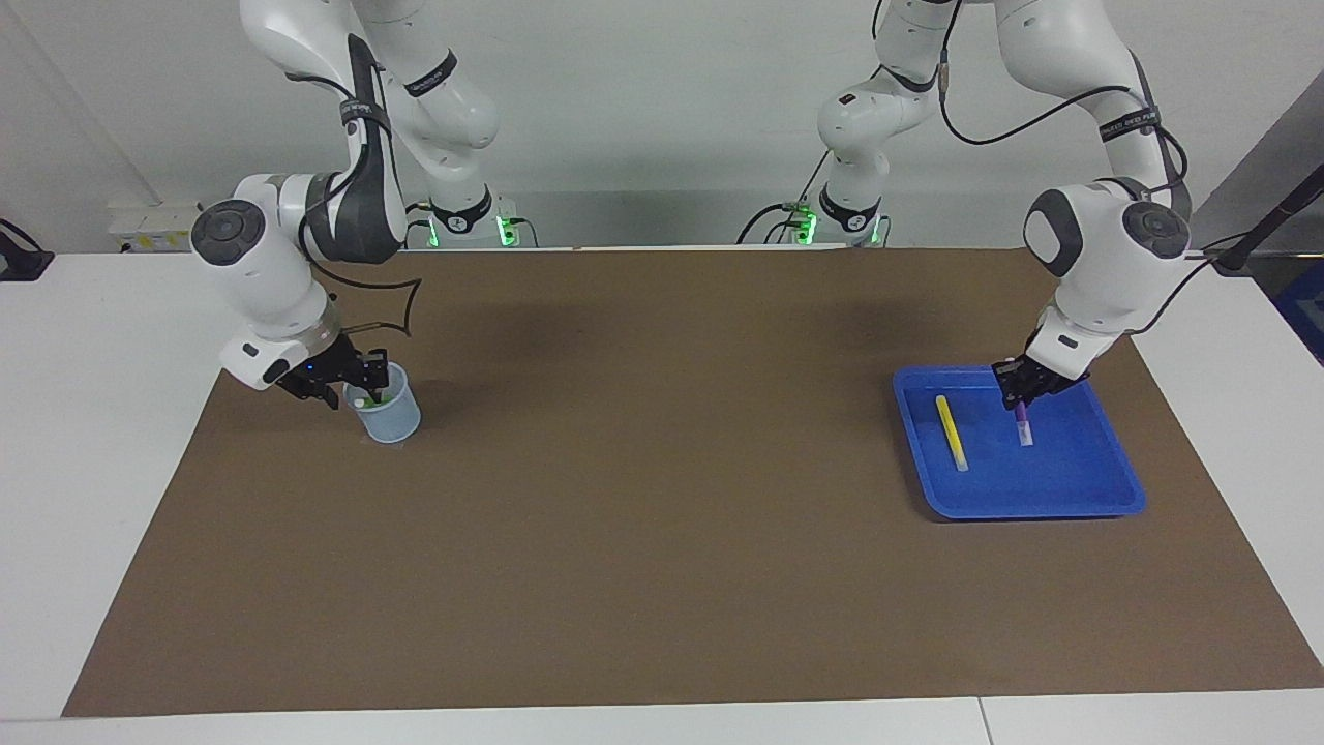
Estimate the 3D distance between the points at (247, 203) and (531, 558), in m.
0.550
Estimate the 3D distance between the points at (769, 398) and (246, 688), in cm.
81.8
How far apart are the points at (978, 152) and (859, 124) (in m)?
0.969
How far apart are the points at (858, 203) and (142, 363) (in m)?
1.327
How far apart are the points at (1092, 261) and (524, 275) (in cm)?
89.3
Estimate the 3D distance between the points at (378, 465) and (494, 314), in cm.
33.0
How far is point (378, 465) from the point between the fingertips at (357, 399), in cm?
11.6
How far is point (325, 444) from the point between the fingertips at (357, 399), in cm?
13.6
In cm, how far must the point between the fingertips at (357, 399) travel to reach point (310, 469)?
15.3
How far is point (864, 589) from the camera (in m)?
0.874
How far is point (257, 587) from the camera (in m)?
0.860
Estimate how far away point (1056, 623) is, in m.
0.847
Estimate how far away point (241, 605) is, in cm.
84.3
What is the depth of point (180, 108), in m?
1.620
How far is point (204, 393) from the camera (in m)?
1.032
